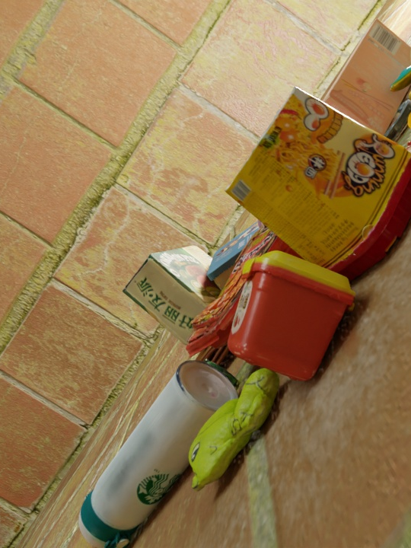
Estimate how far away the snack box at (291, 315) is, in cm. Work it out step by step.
Edge pixels: (307, 260), (265, 368)
Real size ≈ 8.4 cm
Size in the image = √((307 - 265)² + (368 - 260)²) = 116 px
Focal length ≈ 700 px
Distance from the camera = focal length · real size / size in the image = 700 · 8.4 / 116 = 50.7 cm
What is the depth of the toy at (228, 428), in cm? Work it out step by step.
Edge pixels: (279, 375), (191, 485)
Real size ≈ 11.0 cm
Size in the image = √((279 - 191)² + (485 - 375)²) = 141 px
Distance from the camera = focal length · real size / size in the image = 700 · 11.0 / 141 = 54.6 cm
